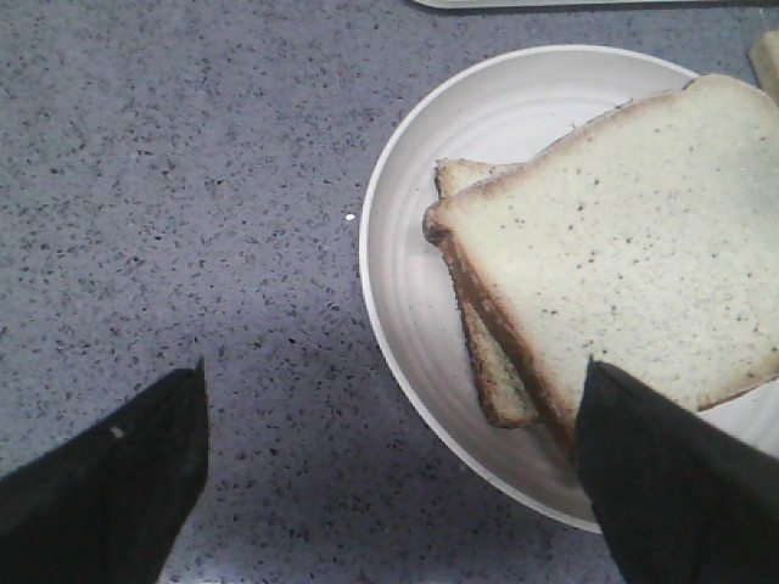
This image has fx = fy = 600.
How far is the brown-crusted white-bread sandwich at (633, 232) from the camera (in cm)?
19.9
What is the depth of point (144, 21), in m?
0.28
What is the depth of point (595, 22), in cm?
30.5
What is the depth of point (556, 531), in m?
0.21
